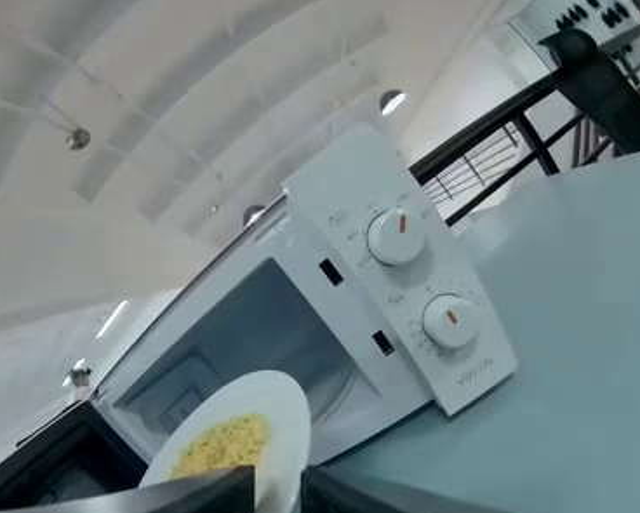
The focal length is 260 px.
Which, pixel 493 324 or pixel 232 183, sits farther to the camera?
pixel 232 183

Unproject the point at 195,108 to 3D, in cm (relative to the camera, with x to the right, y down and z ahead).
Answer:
(-157.5, -210.3, 331.6)

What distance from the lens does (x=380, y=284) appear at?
0.201m

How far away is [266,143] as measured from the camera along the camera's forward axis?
4812mm

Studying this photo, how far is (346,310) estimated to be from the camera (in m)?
0.231

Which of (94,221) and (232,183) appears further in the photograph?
(232,183)

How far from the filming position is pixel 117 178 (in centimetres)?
301.9

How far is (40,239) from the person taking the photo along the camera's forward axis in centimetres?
185.9

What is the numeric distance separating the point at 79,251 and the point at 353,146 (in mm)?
3390

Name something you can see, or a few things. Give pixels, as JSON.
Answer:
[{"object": "plate", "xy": [284, 428]}]

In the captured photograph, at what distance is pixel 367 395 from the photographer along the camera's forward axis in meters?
0.250

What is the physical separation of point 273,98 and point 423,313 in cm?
480.4

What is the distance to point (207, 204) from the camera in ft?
15.865

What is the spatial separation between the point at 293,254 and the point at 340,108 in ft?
18.636

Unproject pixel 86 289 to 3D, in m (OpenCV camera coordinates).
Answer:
(-2.371, 0.188, 2.069)

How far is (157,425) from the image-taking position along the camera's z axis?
0.282 m

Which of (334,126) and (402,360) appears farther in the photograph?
(334,126)

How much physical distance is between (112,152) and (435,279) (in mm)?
3877
